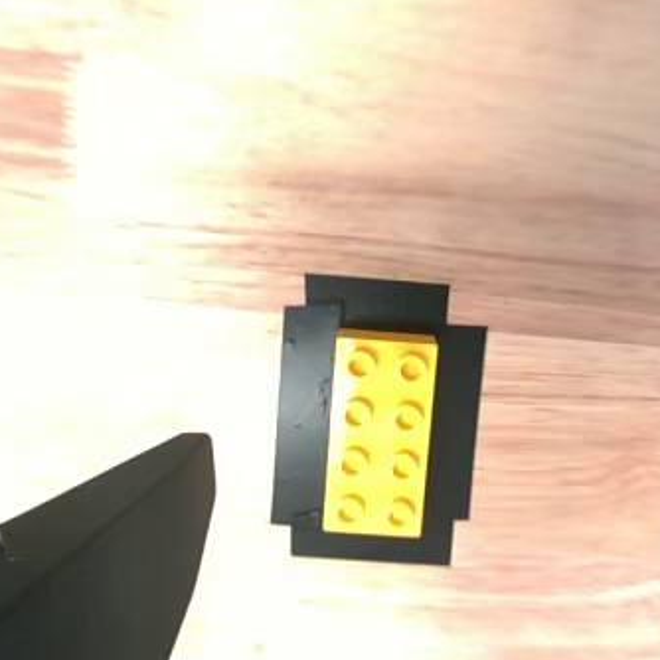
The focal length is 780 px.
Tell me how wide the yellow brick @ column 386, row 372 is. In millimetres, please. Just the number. 32
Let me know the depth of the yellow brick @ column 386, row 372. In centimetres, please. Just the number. 25.3
